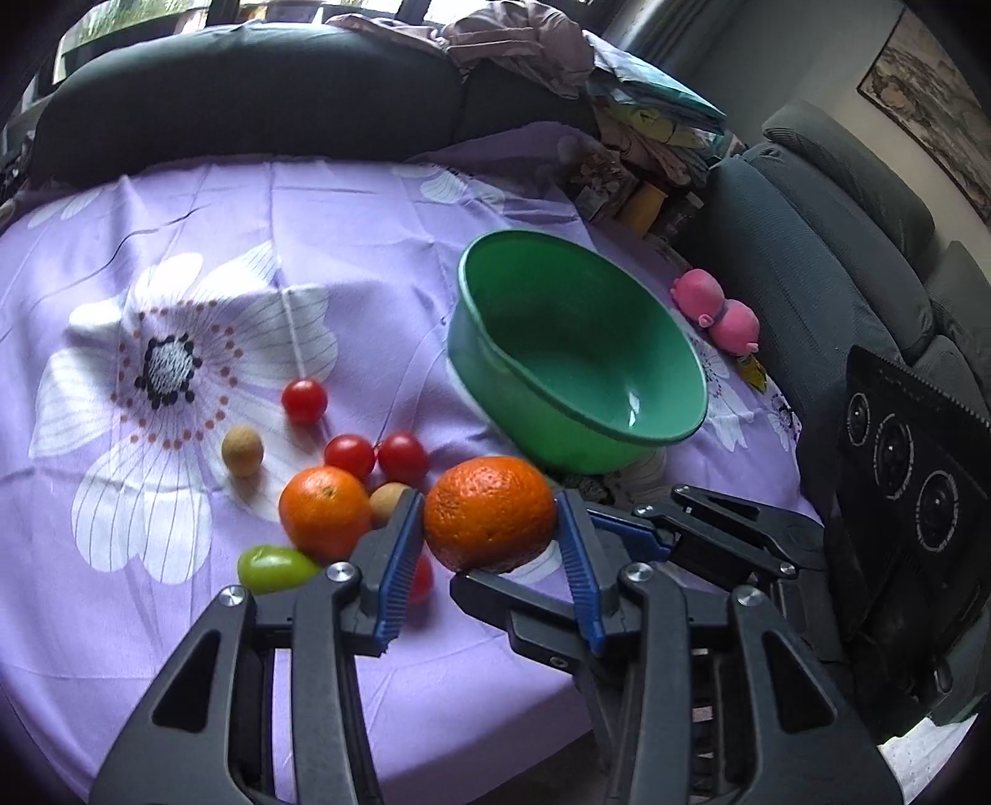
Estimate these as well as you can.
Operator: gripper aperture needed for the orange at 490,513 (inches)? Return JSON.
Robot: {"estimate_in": 1.6}
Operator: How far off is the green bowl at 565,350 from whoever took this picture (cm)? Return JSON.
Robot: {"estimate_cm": 34.0}
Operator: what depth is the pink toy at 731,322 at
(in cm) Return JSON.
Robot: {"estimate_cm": 53.2}
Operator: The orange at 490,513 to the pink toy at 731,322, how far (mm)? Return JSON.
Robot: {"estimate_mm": 601}
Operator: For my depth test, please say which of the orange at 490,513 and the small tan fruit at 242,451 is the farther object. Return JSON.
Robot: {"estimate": "small tan fruit"}
